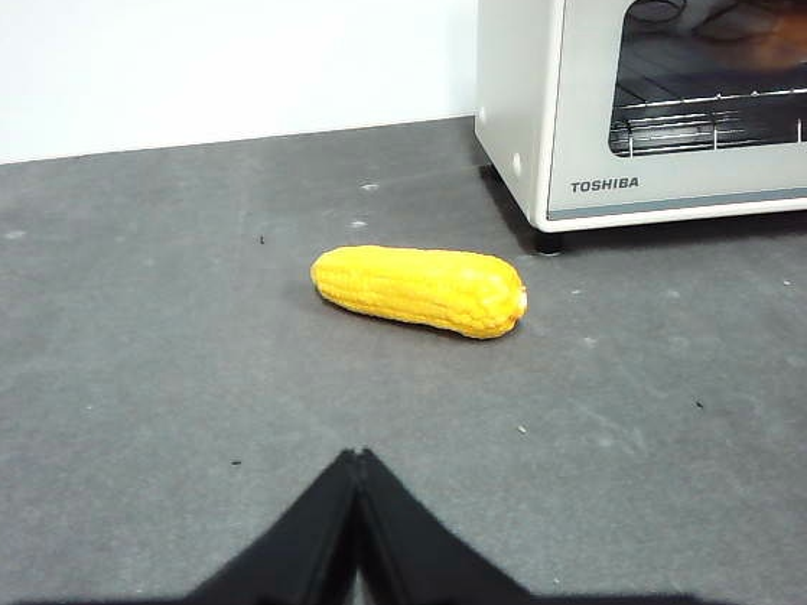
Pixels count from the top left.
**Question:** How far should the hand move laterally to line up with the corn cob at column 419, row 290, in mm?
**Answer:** right by 34

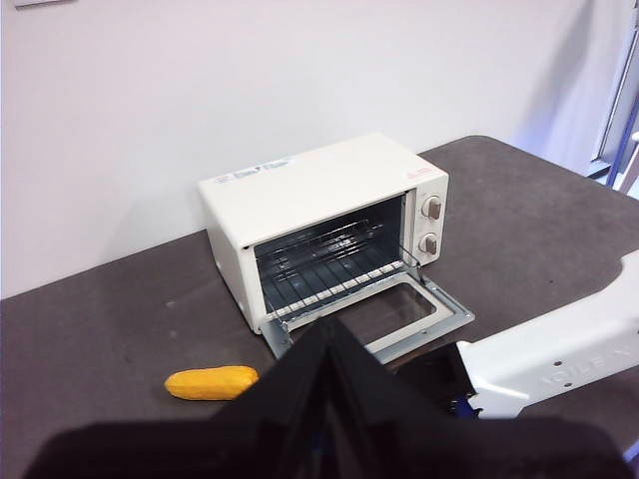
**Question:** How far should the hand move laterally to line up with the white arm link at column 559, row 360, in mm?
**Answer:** right by 202

